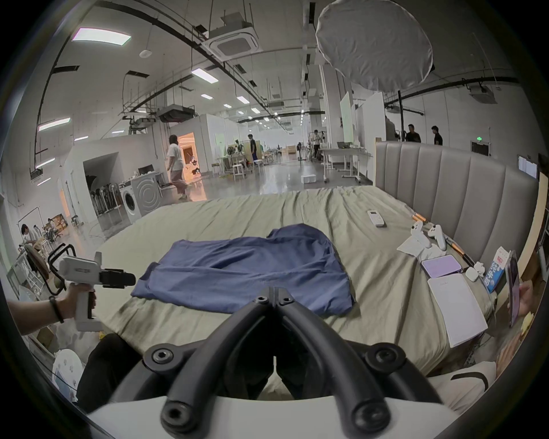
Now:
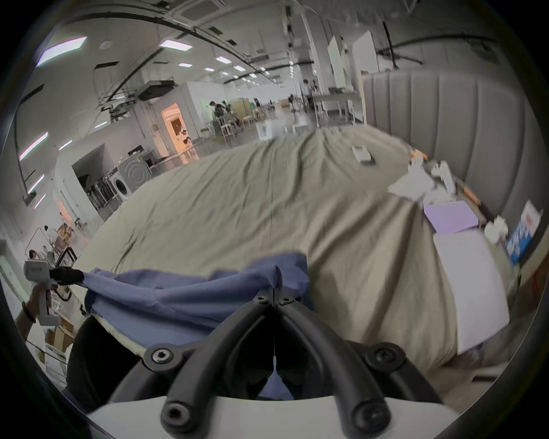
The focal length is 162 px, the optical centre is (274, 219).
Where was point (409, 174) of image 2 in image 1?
[412, 236]
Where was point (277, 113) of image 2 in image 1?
[283, 158]
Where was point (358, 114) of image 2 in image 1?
[362, 169]
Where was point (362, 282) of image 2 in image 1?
[386, 310]
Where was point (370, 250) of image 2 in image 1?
[389, 291]
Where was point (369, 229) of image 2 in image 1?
[387, 277]
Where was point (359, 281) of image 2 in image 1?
[385, 309]
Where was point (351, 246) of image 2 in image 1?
[377, 288]
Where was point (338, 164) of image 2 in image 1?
[359, 226]
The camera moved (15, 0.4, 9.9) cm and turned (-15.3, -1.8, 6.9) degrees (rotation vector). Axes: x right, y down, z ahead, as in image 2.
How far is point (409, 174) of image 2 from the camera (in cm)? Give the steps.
Match in image 1: (412, 236)
Lens distortion: too large to triangulate
Estimated depth ≈ 35.2 cm
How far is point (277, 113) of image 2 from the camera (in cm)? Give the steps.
Match in image 1: (283, 158)
Lens distortion: too large to triangulate
Estimated depth ≈ 613.0 cm
